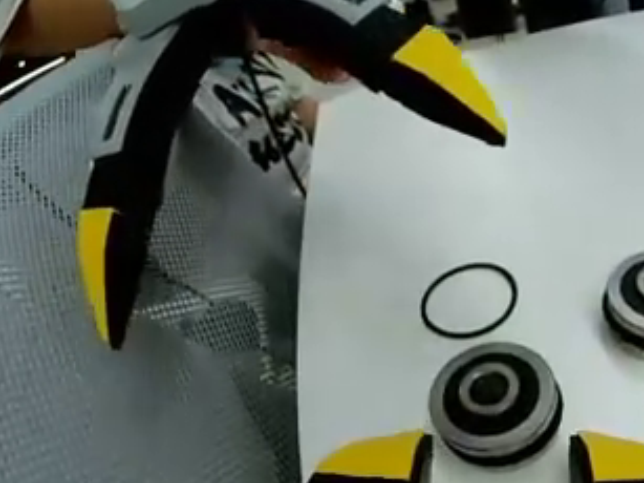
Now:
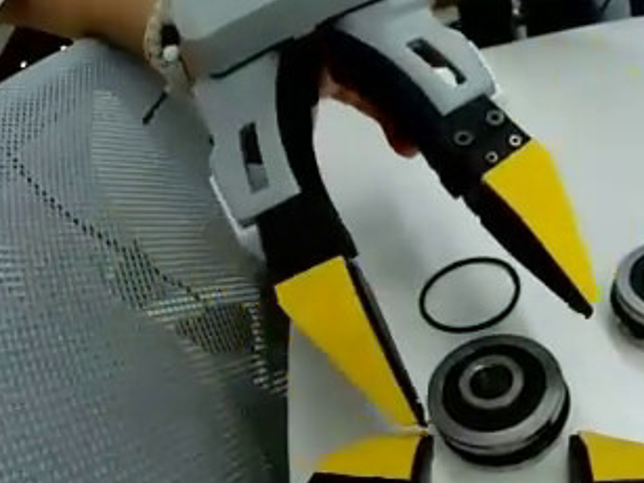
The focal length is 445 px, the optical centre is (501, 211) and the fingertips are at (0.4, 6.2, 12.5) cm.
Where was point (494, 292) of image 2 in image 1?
[491, 299]
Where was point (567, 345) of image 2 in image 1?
[560, 351]
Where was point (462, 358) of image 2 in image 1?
[462, 365]
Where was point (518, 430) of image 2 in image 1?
[514, 434]
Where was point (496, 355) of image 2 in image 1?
[493, 363]
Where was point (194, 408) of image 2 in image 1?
[203, 409]
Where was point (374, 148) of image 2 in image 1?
[376, 150]
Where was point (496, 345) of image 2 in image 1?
[493, 353]
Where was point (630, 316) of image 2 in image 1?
[621, 325]
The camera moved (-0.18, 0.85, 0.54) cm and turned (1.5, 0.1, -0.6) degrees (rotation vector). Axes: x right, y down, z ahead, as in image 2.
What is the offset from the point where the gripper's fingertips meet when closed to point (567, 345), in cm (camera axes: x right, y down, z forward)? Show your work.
Match in image 1: (560, 351)
Lens distortion: small
Corrected for the turn = (560, 351) rotated by (-1.5, -0.1, 0.6) degrees = (558, 364)
Shift in y = 364 - 345 = 19 px
Pixels from centre = 364 - 211 = 153 px
Depth = (focal length * move down - pixels from centre * move ahead) / shift = (445 * 0.85 - 153 * 0.54) / 19 = (378.25 - 82.62) / 19 = 295.63 / 19 = 15.6 cm
Right of the camera ~ 2.4 cm
Down from the camera ~ 4.9 cm
Offset = (right, down, depth) - fingertips = (2.4, 4.9, 15.6) - (0.4, 6.2, 12.5) = (2.0, -1.3, 3.1) cm
Is that point where the fingertips would close? no
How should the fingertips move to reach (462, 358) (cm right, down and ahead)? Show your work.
Match in image 1: (462, 365)
Lens distortion: small
Corrected for the turn = (462, 365) rotated by (-1.5, -0.1, 0.6) degrees = (459, 378)
Shift in y = 378 - 358 = 20 px
Pixels from centre = 378 - 211 = 167 px
Depth = (focal length * move down - pixels from centre * move ahead) / shift = (445 * 0.85 - 167 * 0.54) / 20 = (378.25 - 90.18) / 20 = 288.07 / 20 = 14.4 cm
Right of the camera = (x - centre x) * depth / focal length = (462 - 501) * 14.4 / 445 = -1.3 cm
Down from the camera = (y - centre y) * depth / focal length = (358 - 211) * 14.4 / 445 = 4.8 cm
Offset = (right, down, depth) - fingertips = (-1.3, 4.8, 14.4) - (0.4, 6.2, 12.5) = (-1.7, -1.4, 1.9) cm
Is that point where the fingertips would close? no
